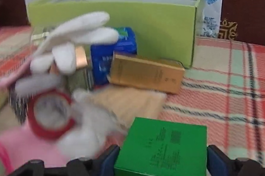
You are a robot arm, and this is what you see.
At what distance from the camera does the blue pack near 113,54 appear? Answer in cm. 23.9
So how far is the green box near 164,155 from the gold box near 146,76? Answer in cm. 13.0
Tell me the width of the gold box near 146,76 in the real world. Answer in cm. 3.3
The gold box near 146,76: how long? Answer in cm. 8.1
